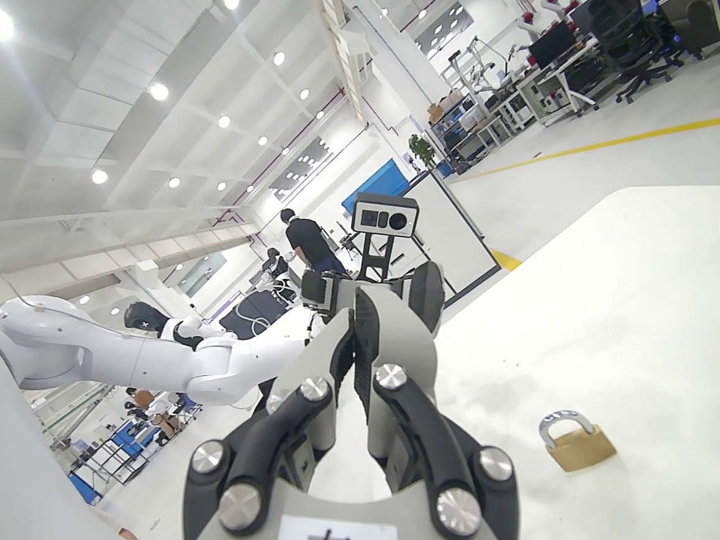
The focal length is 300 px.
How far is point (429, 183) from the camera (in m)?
2.004
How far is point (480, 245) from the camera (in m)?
2.116
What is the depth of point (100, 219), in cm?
431.4
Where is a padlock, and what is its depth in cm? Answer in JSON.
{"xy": [583, 447], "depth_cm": 22.7}
